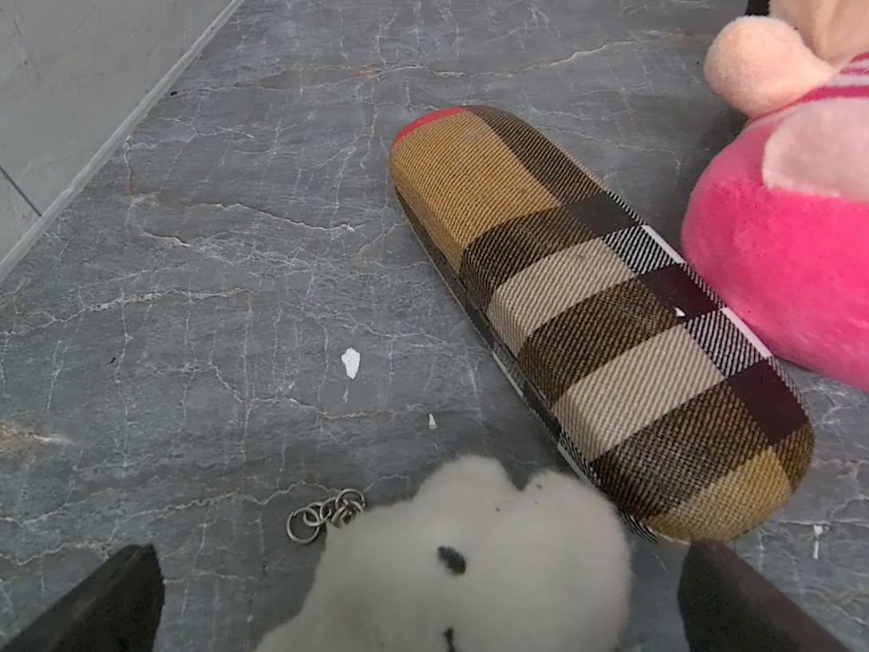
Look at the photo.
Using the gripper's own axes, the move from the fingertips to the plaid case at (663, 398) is 59 mm to the right, 6 mm up and 41 mm forward.
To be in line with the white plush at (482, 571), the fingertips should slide 12 mm to the right.
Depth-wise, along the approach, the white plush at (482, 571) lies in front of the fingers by 8 mm.
